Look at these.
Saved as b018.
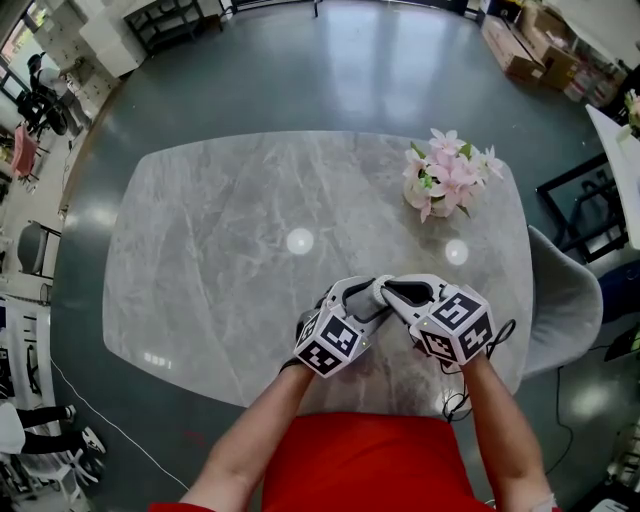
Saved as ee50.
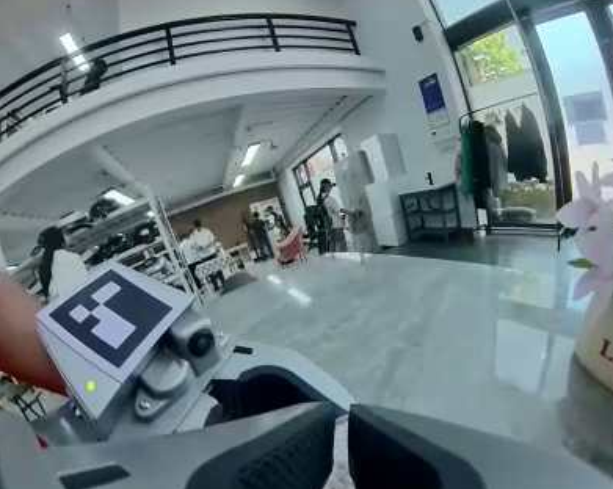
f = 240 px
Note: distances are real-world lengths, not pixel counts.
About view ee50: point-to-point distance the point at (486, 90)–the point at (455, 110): 0.48 m
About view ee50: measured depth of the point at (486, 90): 2.16 m
